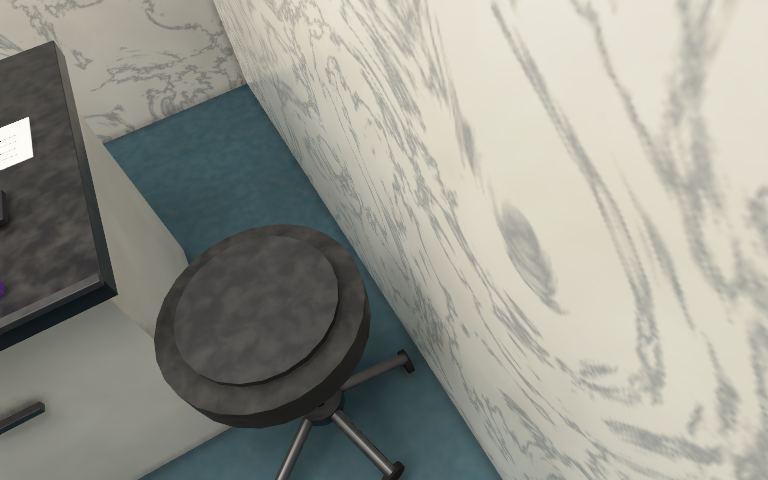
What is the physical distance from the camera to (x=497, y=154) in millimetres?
549

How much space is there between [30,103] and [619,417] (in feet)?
4.498

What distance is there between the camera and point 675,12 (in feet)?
0.933

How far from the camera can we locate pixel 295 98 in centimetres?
153.9

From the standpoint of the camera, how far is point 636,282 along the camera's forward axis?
1.415 ft

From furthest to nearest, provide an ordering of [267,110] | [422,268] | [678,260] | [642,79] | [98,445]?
1. [267,110]
2. [98,445]
3. [422,268]
4. [678,260]
5. [642,79]

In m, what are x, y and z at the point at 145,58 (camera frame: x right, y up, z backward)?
(-1.101, 0.838, -2.337)

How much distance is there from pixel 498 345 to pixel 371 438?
0.775 m

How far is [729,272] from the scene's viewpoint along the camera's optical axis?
1.100 feet

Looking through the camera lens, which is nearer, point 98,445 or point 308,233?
point 308,233

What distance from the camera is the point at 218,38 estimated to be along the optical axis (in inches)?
95.83

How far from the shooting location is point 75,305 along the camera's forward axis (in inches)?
33.44

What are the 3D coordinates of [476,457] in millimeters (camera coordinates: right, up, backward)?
(258, -606, -1410)

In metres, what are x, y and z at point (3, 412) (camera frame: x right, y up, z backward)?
(-0.789, -0.358, -1.050)

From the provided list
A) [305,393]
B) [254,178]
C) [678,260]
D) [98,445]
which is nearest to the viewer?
[678,260]

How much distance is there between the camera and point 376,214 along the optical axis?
1.257 m

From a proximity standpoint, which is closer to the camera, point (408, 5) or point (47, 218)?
point (408, 5)

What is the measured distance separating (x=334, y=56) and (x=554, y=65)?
0.626m

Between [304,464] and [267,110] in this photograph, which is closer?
[304,464]

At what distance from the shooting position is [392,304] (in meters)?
1.688

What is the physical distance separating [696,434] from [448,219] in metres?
0.433

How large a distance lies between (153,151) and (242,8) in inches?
41.37

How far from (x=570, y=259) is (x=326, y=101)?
81.5cm
